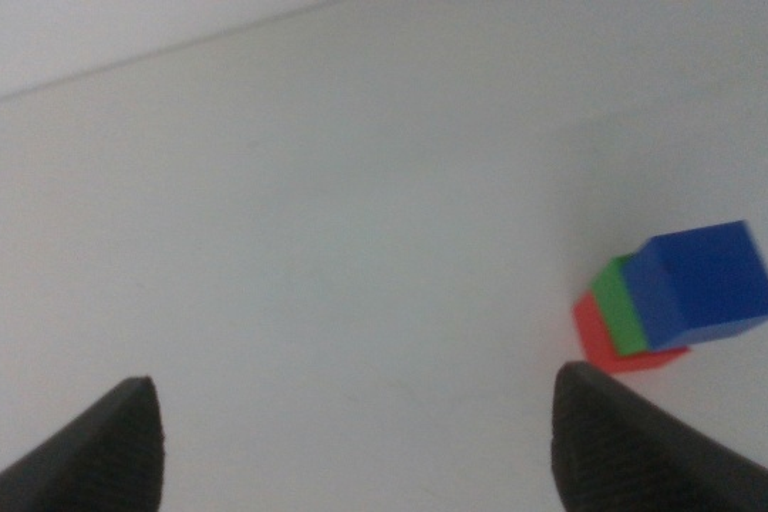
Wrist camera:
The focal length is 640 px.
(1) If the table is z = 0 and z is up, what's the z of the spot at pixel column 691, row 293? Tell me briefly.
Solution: Its height is 14.9 centimetres.
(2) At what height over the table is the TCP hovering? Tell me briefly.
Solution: I'd estimate 34.8 centimetres.
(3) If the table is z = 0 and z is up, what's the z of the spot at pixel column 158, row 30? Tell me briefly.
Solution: Its height is 3.0 centimetres.
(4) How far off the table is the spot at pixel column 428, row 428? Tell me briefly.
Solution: It's 0.0 centimetres up.
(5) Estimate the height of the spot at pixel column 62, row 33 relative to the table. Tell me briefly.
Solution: It's 5.7 centimetres up.
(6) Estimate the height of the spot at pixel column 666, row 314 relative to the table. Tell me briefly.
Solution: It's 13.5 centimetres up.
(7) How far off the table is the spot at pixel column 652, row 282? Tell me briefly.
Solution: Its height is 13.5 centimetres.
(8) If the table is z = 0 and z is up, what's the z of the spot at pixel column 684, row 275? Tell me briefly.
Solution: It's 14.9 centimetres up.
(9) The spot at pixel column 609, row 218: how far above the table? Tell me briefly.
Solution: It's 0.0 centimetres up.
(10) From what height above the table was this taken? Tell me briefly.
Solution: The camera is at 47.0 centimetres.
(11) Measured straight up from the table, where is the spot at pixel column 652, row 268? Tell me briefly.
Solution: It's 14.0 centimetres up.
